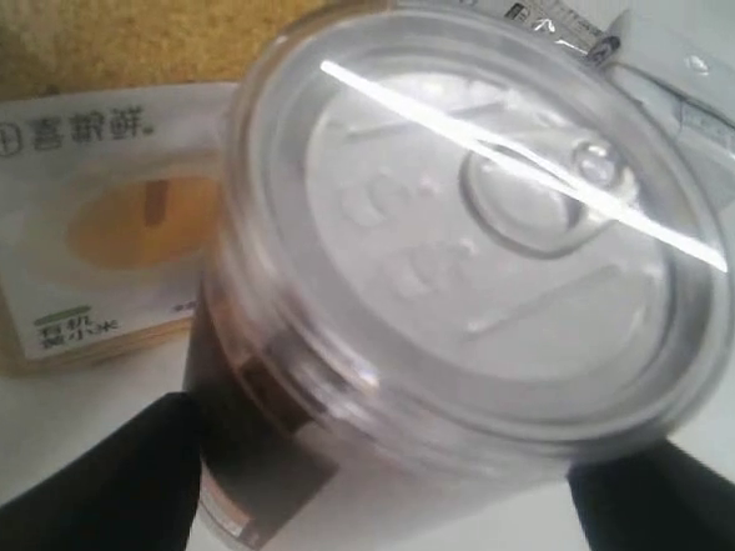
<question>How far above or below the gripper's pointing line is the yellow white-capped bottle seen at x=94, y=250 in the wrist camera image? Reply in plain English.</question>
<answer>0.029m up in the wrist view.</answer>
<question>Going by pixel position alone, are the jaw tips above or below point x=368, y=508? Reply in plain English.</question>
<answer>In the image, the jaw tips are above point x=368, y=508.</answer>
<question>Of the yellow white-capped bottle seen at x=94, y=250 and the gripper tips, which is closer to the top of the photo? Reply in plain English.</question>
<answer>The yellow white-capped bottle seen at x=94, y=250 is closer to the top edge than the gripper tips.</answer>
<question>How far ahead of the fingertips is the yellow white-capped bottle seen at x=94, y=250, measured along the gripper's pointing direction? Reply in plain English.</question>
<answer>Still 0.026m.</answer>
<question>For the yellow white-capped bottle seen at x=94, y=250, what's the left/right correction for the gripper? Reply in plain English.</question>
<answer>Approximately 0.063m left.</answer>
